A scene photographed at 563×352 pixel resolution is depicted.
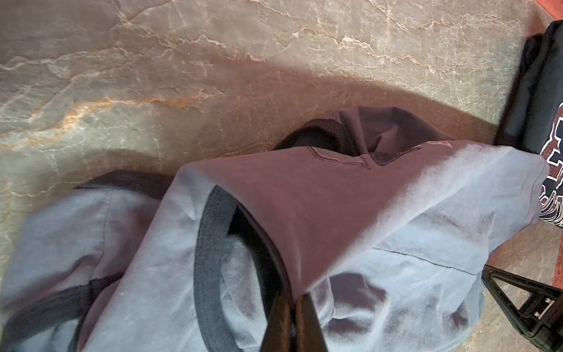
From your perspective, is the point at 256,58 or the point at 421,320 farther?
the point at 421,320

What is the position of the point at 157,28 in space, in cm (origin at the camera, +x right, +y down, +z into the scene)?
(-8.5, -9.5, 15.8)

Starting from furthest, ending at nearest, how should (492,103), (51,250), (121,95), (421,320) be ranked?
(492,103)
(421,320)
(121,95)
(51,250)

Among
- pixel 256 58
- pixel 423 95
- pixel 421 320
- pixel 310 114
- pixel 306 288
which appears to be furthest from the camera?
pixel 423 95

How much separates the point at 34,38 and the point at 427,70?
1.114 ft

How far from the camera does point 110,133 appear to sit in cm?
15.7

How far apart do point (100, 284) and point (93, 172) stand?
0.065m

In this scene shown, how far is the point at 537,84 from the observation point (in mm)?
304

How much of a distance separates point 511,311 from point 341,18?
0.400m

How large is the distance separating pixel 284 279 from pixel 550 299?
0.399m

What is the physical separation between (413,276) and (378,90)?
177 millimetres

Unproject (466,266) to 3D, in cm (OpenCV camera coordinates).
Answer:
(20.5, 9.4, 24.7)

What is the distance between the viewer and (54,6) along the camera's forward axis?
5.46 inches

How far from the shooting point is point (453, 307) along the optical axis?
0.257m

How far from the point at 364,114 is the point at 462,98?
0.173 metres

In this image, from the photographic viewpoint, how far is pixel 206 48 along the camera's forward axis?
0.171m

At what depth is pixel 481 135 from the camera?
0.313m

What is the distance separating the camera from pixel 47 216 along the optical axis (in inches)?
5.30

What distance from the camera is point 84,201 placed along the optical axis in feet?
0.459

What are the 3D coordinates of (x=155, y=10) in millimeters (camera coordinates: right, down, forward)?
(-85, -106, 157)

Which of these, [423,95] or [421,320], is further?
[423,95]

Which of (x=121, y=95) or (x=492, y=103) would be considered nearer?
(x=121, y=95)

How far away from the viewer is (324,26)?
20.4 centimetres
